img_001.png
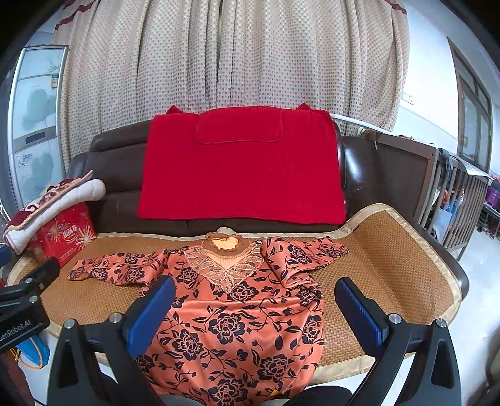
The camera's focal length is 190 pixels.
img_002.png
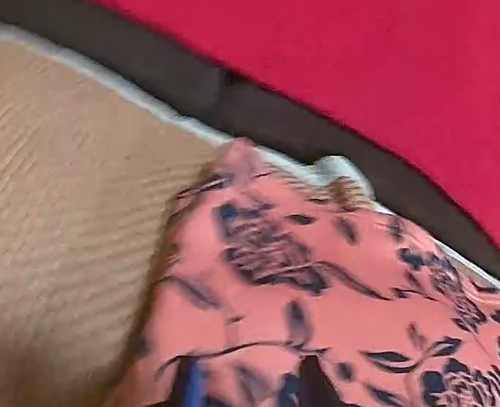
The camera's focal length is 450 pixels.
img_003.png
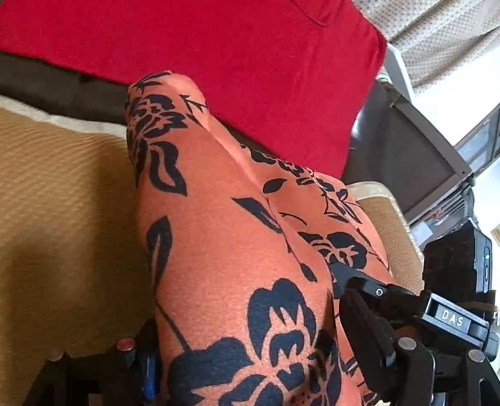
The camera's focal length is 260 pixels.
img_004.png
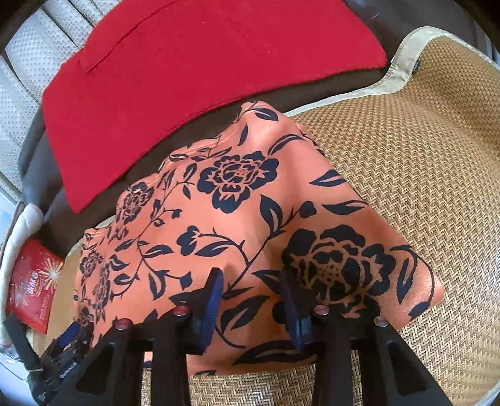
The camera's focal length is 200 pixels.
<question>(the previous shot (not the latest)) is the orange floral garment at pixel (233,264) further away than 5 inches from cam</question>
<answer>No</answer>
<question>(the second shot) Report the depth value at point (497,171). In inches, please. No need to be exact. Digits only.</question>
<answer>24</answer>
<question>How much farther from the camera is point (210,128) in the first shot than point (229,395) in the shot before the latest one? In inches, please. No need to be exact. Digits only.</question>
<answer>28</answer>
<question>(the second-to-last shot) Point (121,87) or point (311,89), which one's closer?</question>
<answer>point (121,87)</answer>
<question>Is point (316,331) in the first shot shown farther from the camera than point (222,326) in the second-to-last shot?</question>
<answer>Yes</answer>
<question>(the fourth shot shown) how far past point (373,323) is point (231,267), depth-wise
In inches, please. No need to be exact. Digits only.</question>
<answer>3</answer>
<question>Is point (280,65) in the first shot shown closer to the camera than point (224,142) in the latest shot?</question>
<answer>No</answer>
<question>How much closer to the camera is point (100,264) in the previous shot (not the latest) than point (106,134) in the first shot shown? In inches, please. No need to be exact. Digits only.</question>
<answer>23</answer>
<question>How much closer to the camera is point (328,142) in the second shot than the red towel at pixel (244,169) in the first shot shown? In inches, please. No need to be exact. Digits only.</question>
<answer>8</answer>
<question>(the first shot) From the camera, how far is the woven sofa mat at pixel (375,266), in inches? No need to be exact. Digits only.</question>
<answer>22</answer>
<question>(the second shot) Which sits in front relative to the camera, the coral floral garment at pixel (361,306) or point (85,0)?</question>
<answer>coral floral garment at pixel (361,306)</answer>
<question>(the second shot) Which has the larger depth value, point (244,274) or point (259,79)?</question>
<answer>point (259,79)</answer>
